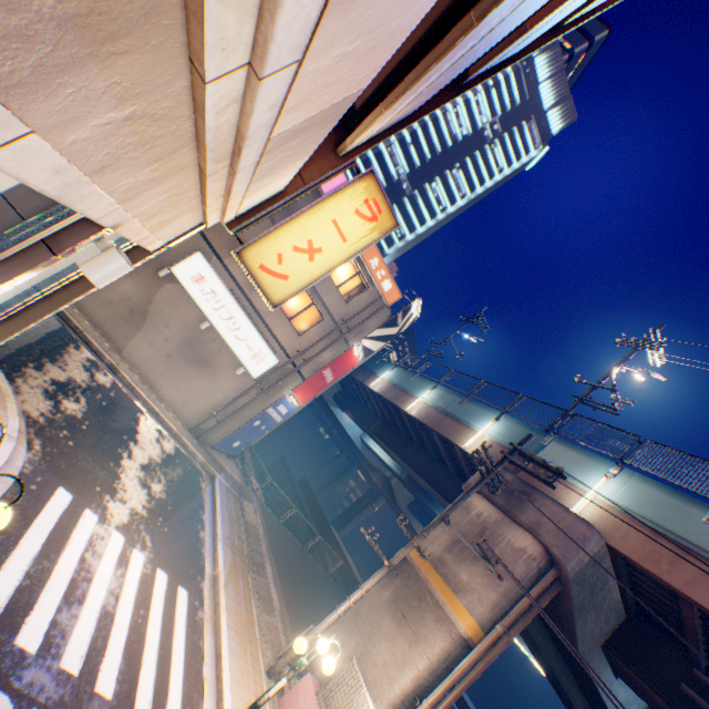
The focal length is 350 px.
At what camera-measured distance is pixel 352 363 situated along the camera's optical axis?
70.3 ft

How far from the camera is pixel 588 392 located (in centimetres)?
1544

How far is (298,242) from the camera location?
7.14 meters

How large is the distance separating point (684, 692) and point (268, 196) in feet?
52.3

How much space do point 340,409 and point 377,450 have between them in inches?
212

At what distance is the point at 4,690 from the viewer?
4406 millimetres

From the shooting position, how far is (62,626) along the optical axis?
5.56m

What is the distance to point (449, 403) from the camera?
1867 cm

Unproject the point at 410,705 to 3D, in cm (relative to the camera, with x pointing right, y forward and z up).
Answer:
(144, 913, -903)

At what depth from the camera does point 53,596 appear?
18.9 ft

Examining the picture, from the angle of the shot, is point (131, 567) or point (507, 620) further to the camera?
point (507, 620)

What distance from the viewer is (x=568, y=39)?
62.2 metres

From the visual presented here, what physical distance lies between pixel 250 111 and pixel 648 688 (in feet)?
52.2

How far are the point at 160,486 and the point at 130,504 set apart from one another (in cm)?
202

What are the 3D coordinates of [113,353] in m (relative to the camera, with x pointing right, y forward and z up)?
(-9.75, 14.35, 0.02)

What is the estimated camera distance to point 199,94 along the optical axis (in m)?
1.95

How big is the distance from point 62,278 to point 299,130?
5025 millimetres

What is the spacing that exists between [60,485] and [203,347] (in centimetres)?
948

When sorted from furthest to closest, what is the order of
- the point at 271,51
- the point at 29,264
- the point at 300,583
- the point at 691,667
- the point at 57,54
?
the point at 300,583 → the point at 691,667 → the point at 29,264 → the point at 271,51 → the point at 57,54

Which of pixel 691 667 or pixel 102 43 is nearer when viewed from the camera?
pixel 102 43

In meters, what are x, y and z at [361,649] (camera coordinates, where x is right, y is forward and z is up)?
(0.21, 10.27, -8.55)

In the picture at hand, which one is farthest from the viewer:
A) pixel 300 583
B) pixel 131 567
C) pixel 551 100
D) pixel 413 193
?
pixel 551 100

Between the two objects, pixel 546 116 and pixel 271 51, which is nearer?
pixel 271 51
